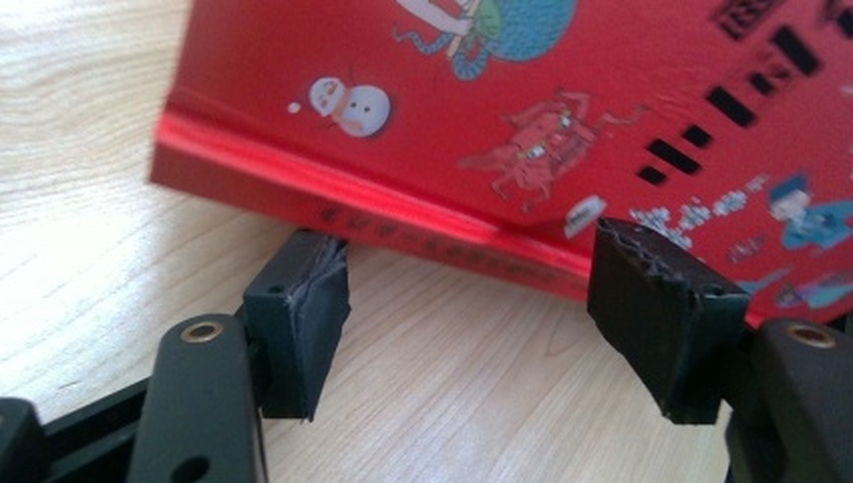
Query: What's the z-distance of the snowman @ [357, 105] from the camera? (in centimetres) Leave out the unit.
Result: 10.1
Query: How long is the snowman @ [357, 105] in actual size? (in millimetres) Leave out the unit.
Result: 18
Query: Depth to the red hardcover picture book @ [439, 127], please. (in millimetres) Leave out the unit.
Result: 106
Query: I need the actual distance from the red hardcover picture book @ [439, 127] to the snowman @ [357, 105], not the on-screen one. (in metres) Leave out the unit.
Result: 0.020
